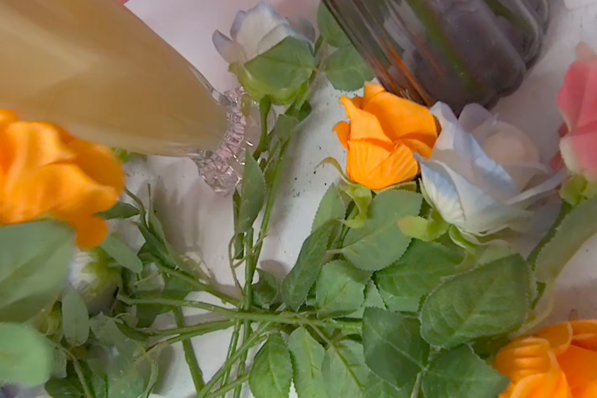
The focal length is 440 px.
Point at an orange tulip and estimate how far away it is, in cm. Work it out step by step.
Position in the image: (385, 133)
Opposite edges: (358, 183), (399, 97)
Span in the image = √((399 - 358)² + (183 - 97)²) = 95 px
Actual span ≈ 5.3 cm
Distance = focal length × actual span / span in the image = 440 × 5.3 / 95 = 24.5 cm
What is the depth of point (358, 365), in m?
0.265
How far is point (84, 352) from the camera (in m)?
0.435
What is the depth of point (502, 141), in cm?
22.0
